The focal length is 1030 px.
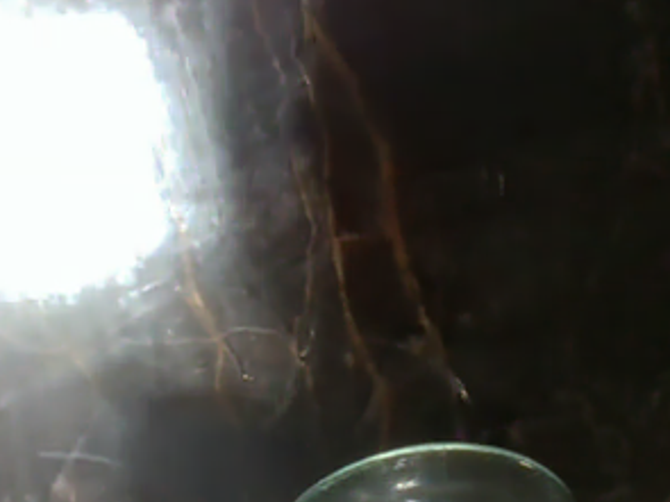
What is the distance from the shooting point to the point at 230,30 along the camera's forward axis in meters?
0.219

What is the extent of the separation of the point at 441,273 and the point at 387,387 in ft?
0.094

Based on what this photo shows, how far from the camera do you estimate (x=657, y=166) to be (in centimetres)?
23.7

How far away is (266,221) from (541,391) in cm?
7.6

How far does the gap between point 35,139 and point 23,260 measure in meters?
0.026

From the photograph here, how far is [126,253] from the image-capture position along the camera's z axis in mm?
222

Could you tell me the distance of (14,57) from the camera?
21.3 cm

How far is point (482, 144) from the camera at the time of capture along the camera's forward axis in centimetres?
23.1

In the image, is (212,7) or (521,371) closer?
(212,7)

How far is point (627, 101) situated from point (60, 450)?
5.82 inches

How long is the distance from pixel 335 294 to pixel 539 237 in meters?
0.048

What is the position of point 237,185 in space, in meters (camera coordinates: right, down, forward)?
(-0.021, -0.014, 0.224)

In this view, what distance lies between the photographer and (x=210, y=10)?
0.218 m

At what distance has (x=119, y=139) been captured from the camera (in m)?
0.218

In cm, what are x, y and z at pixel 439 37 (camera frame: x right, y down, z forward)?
(2.2, -4.5, 22.6)

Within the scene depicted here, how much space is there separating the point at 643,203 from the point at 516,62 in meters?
0.043

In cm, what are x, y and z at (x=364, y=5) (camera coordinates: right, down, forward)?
(0.6, -5.2, 22.2)

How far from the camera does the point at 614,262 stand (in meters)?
0.239

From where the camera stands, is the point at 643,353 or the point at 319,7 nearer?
the point at 319,7

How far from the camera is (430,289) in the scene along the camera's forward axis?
233 mm

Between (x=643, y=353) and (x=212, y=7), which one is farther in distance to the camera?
(x=643, y=353)
